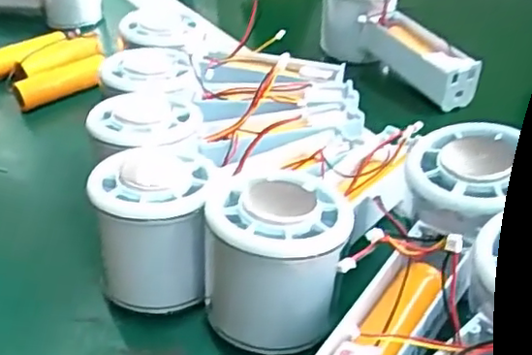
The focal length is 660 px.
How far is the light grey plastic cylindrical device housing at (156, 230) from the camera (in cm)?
29.7
